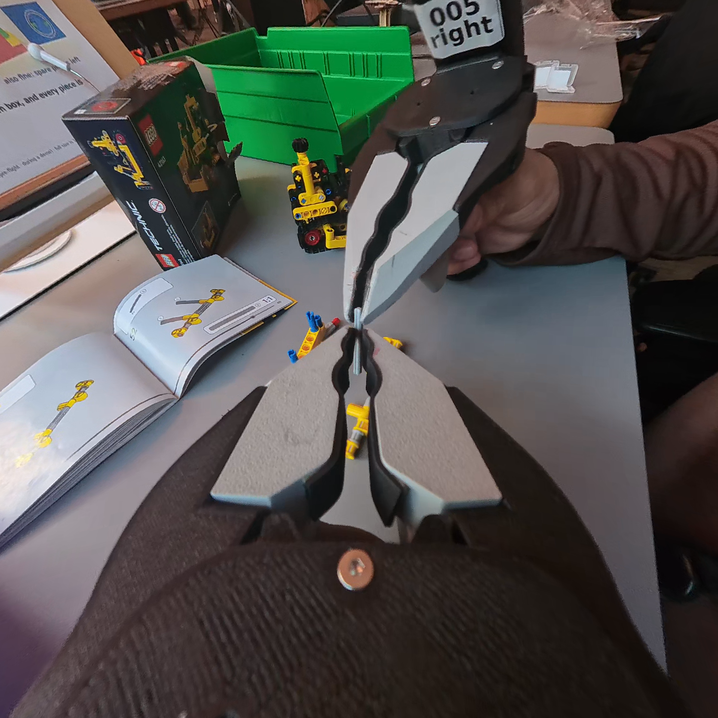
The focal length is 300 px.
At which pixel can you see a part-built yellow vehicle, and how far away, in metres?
[316,202], 0.272 metres

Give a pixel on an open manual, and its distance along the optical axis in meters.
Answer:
(155, 349), 0.219 meters

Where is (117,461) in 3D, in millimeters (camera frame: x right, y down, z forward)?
(-149, 63, 185)

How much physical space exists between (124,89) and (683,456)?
46.1 cm

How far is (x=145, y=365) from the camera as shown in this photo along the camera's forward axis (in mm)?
228

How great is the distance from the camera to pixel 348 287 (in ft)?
0.487

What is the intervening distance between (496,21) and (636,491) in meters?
0.245

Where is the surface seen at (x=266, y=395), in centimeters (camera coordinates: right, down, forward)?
(-2.8, 1.1, 9.2)

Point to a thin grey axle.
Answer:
[356,357]

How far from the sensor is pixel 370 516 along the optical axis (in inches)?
6.24

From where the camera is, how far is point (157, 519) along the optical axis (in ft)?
0.198

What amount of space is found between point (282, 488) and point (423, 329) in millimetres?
184

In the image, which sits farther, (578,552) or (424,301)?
(424,301)

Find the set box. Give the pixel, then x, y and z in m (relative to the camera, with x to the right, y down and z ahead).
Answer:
(155, 166), at (-0.147, -0.139, 0.218)

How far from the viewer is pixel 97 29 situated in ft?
0.916

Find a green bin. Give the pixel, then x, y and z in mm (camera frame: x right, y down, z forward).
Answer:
(310, 89), at (-51, -284, 318)

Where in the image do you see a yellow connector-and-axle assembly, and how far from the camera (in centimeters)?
[359, 428], 18.0 centimeters

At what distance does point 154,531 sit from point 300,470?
30 mm

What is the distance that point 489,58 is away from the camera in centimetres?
16.1

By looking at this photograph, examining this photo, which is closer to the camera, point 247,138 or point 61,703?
point 61,703

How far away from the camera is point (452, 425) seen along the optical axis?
0.082 metres

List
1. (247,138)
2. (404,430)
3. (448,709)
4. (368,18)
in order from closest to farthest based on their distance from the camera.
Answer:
(448,709) → (404,430) → (247,138) → (368,18)

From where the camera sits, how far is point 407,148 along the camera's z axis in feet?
0.554
